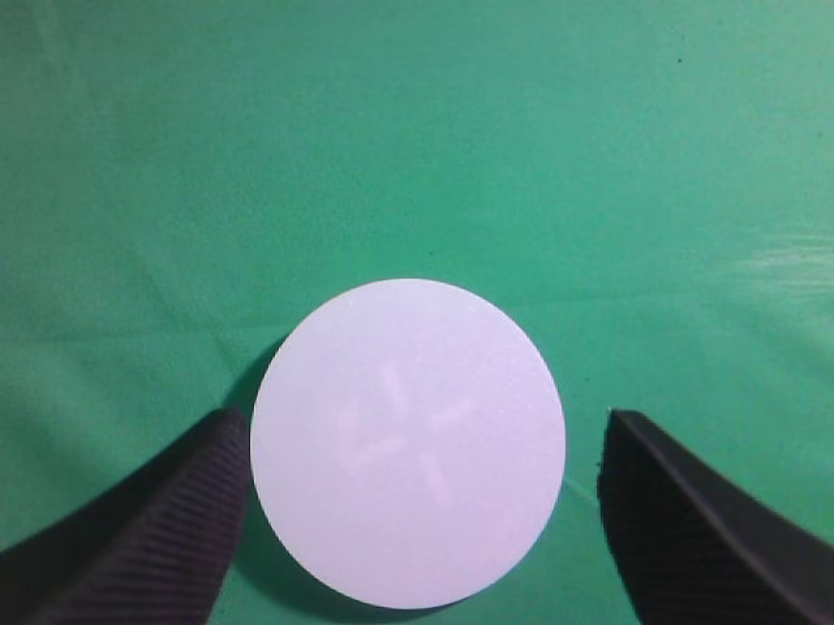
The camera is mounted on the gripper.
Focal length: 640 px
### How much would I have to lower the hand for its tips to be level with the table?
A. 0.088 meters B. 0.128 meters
B

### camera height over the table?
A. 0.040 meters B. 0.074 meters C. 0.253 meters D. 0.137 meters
C

